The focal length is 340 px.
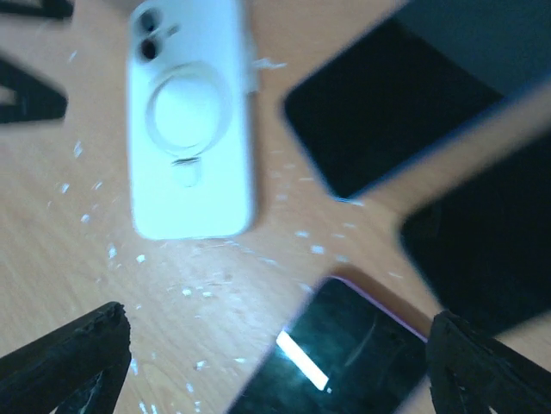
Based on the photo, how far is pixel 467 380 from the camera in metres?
0.08

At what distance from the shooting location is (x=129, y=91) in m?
0.21

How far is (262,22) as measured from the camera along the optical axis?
0.20m

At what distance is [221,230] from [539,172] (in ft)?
0.52

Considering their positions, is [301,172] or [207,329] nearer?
[301,172]

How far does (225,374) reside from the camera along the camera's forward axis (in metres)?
0.21

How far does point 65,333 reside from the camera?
3.00 inches

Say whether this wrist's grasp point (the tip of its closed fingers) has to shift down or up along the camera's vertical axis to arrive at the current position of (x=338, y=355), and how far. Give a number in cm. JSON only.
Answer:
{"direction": "down", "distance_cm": 4.7}

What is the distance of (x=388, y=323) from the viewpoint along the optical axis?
16.9 cm

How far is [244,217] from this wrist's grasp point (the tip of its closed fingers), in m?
0.10

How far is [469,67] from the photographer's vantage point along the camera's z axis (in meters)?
0.16

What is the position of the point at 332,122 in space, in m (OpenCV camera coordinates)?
(0.030, -0.044, 0.179)

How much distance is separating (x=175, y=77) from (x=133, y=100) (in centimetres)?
3.2

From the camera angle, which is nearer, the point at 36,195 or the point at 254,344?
the point at 254,344

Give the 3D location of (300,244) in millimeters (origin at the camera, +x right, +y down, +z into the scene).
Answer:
(15, 22, 193)

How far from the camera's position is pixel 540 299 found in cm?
14.9

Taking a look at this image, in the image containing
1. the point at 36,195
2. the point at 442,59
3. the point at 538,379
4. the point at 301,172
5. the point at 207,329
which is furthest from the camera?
the point at 36,195

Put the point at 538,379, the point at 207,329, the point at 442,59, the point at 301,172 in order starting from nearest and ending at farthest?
the point at 538,379 < the point at 442,59 < the point at 301,172 < the point at 207,329

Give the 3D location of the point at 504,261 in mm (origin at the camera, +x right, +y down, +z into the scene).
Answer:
(106, 26, 154)

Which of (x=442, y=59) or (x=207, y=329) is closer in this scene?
(x=442, y=59)

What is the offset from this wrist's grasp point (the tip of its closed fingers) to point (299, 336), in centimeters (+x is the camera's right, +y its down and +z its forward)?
(1.2, 4.0, 8.9)

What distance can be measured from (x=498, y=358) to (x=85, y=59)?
290 mm

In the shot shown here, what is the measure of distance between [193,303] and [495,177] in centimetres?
18.4

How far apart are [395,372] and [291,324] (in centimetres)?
5.8

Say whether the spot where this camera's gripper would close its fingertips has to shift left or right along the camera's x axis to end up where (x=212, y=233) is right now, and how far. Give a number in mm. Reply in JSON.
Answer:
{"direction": "left", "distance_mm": 38}

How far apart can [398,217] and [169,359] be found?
0.567 ft

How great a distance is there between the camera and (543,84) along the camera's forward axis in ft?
0.50
